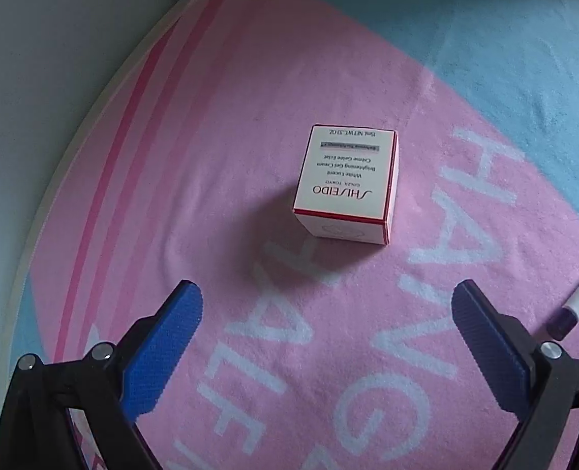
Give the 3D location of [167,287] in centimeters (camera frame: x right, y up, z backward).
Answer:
(-7.9, -3.5, -19.1)

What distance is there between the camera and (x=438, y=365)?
0.132 m

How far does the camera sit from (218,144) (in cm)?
20.9

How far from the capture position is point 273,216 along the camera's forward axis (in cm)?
18.0

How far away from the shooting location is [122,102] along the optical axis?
0.890 ft

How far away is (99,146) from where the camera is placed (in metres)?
0.262

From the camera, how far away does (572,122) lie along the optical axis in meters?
0.131

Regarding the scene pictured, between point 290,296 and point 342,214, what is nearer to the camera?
point 342,214

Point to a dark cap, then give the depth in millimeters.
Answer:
(562,323), 104 millimeters

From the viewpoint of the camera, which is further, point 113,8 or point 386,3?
point 113,8

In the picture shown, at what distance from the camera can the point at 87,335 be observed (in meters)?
0.206

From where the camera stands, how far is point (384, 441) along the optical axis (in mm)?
129

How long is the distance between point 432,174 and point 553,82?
126 millimetres

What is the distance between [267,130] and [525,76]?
0.609 feet

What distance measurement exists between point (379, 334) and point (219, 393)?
0.317ft

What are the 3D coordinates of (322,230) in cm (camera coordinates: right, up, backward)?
(1.6, 0.2, -15.0)

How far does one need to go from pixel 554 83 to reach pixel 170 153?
0.289m

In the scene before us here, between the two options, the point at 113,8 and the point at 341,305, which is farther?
the point at 113,8
